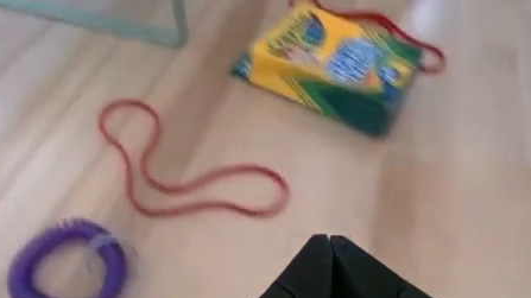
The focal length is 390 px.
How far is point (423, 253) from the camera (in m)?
0.203
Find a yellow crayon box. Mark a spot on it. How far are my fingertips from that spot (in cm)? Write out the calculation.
Where the fingertips would meet: pixel (331, 255), depth ≈ 11.0 cm
Yellow crayon box: pixel (324, 61), depth ≈ 24.9 cm
Ahead = object depth − fingertip depth = 24.9 − 11.0 = 13.9 cm
Right of the fingertips ≈ 0.9 cm
Down from the fingertips ≈ -10.2 cm
Distance = √(ahead² + right² + down²) = √(13.9² + 0.9² + (-10.2)²) = 17.3 cm
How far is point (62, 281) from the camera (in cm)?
17.6
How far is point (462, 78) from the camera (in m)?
0.290
